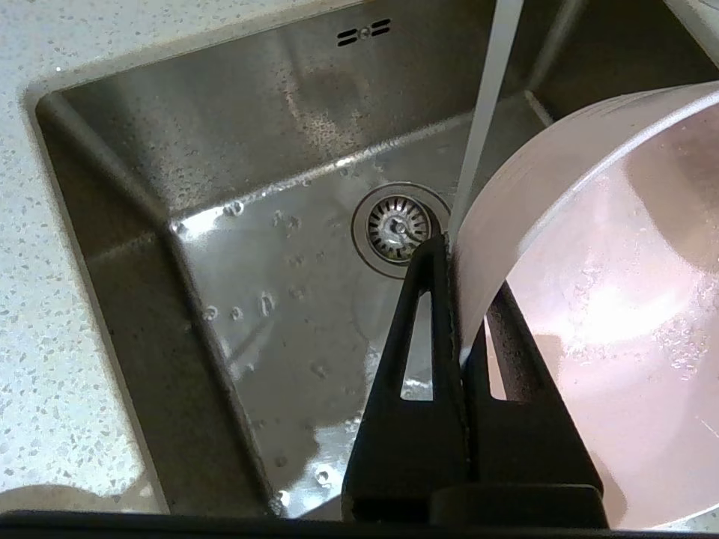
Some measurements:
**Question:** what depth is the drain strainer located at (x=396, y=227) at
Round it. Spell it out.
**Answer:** Fifty-five centimetres.

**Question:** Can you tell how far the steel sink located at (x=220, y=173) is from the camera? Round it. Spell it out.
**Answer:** Fifty-one centimetres.

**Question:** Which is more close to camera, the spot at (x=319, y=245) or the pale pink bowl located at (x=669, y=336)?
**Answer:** The pale pink bowl located at (x=669, y=336).

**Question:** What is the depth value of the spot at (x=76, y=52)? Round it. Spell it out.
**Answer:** Thirty-five centimetres.

